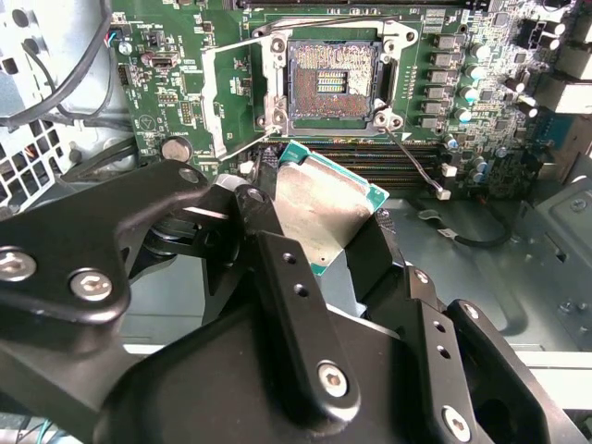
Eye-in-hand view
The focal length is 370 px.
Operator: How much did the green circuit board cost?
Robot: Can't tell from the photo.
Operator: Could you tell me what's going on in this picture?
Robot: A black robotic gripper holds a square, silvery computer chip with green edges near an open socket on a green circuit board inside a metal case.
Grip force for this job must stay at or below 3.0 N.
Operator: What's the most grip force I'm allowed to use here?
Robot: The grip force limit is 3.0 N.
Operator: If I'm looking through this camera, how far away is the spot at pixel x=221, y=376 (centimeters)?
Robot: 6.3 centimetres
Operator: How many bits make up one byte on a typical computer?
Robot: Eight bits.
